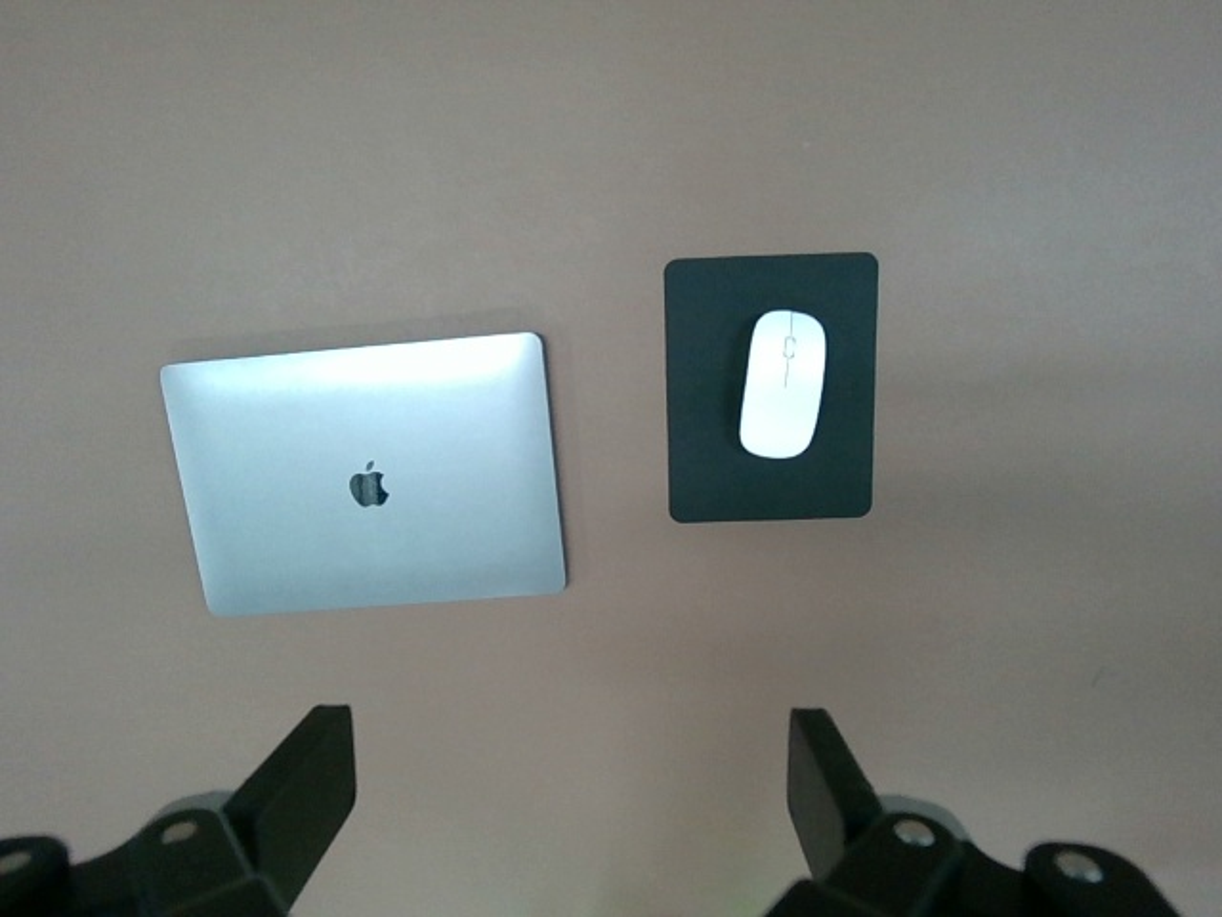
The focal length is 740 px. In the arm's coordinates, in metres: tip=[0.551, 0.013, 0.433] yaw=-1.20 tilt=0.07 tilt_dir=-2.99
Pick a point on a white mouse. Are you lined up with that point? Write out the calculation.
White mouse: pixel (783, 392)
Spot straight below the gripper: (612, 458)
Offset right in the image ≈ 0.130 m
Offset up in the image ≈ 0.051 m
Image right, in the arm's axes = (cos(yaw), sin(yaw)) = (cos(-1.20), sin(-1.20)) = (0.362, -0.932)
Image up, in the arm's axes = (-sin(yaw), cos(yaw)) = (0.932, 0.362)
Move = offset right * image right + offset up * image up = 0.130 * (0.362, -0.932) + 0.051 * (0.932, 0.362) = (0.095, -0.103) m
Goal = tip + move = (0.551, 0.013) + (0.095, -0.103) = (0.646, -0.090) m
Distance to move = sqrt(0.095^2 + (-0.103)^2) = 0.140 m
Lined up (within 0.02 m)? 0.140 >= 0.02, so no
